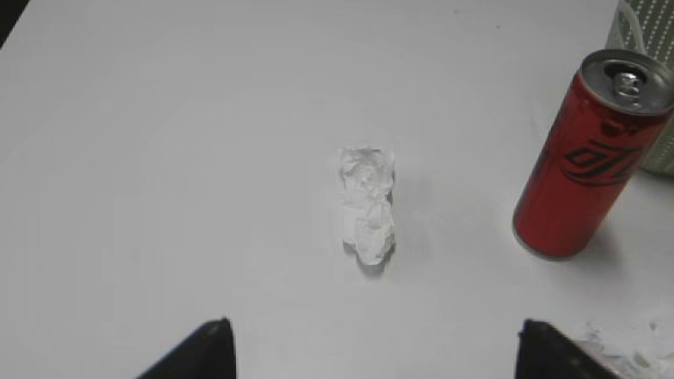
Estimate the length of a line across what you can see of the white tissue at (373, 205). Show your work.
Actual span ≈ 3.4 cm
Endpoints: (342, 206), (390, 205)
Apparent span = √((390 - 342)² + (206 - 205)²) = 48 px
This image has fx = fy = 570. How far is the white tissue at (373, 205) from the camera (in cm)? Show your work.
Depth = focal length × actual span / apparent span = 570 × 3.4 / 48 = 40.4 cm
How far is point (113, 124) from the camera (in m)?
0.464
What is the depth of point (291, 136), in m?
0.466
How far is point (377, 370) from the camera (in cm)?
34.7
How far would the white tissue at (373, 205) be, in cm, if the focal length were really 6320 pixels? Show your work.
Depth = focal length × actual span / apparent span = 6320 × 3.4 / 48 = 447.7 cm
